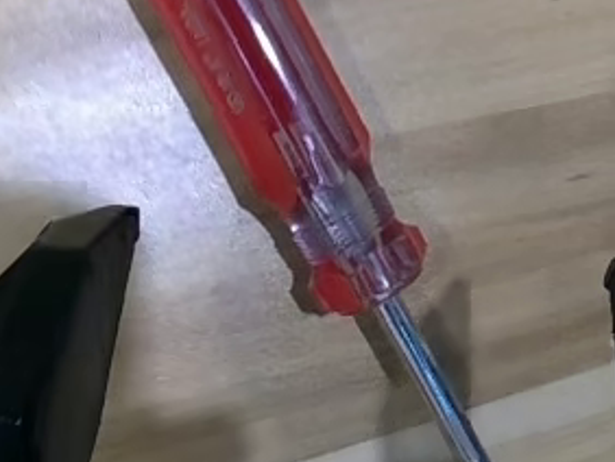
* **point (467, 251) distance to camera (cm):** 17.8
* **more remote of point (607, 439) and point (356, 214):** point (607, 439)
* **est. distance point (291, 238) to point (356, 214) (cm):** 2.3
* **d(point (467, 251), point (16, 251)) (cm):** 8.8
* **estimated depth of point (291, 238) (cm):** 16.7
